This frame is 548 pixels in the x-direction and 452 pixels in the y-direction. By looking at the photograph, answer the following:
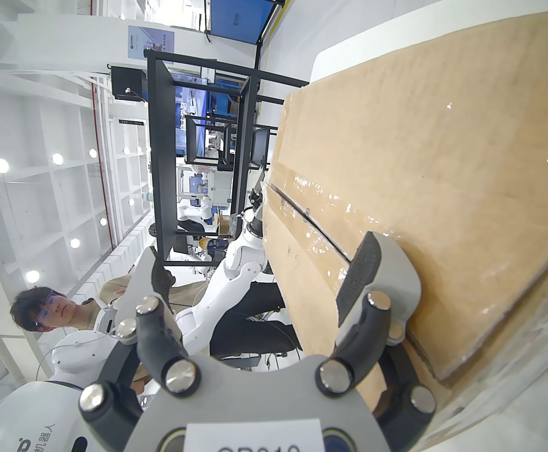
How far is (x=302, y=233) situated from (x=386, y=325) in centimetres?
14.3

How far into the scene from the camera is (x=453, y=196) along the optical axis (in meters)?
0.074

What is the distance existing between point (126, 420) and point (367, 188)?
0.458ft

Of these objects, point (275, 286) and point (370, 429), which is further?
point (275, 286)

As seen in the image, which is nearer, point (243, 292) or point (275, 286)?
point (243, 292)

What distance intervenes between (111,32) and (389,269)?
182.59 inches

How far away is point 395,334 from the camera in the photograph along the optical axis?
7.5 centimetres

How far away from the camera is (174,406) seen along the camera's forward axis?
0.166ft

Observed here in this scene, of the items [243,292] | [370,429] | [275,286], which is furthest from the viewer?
[275,286]

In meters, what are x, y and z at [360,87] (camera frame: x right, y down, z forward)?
(0.056, -0.085, 0.126)

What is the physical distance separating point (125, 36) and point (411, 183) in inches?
177.68

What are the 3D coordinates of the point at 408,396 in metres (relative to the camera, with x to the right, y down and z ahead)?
(0.043, 0.054, 0.062)

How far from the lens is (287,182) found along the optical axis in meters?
0.254

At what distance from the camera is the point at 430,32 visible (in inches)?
9.40

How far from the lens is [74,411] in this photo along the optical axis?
0.326 meters

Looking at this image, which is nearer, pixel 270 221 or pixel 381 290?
pixel 381 290

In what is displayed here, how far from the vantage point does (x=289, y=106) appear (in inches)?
10.55

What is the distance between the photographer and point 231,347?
2.931 feet

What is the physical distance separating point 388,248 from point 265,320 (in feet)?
3.306

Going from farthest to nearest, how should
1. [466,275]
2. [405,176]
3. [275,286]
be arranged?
[275,286] > [405,176] > [466,275]

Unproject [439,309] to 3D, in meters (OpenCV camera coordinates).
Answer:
(0.064, 0.033, 0.077)

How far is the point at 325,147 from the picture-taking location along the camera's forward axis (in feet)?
0.552

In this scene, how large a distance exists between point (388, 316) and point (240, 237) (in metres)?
0.468
